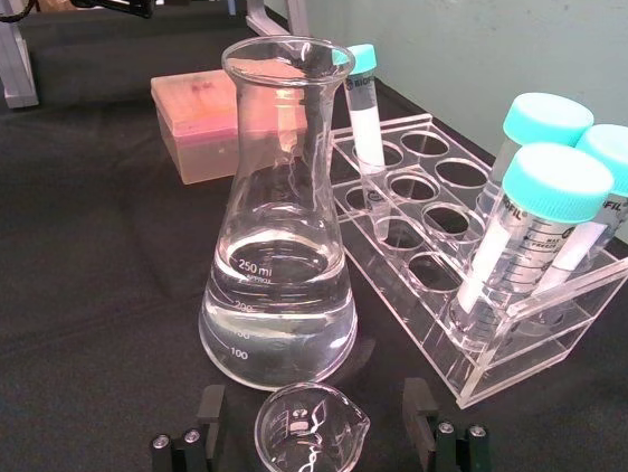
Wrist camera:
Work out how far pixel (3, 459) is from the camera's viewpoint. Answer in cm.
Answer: 18.4 cm from the camera.
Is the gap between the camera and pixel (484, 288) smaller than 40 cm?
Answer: Yes
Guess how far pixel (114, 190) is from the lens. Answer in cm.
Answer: Maybe 32.8 cm.
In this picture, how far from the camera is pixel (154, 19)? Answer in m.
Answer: Roughly 0.622 m.
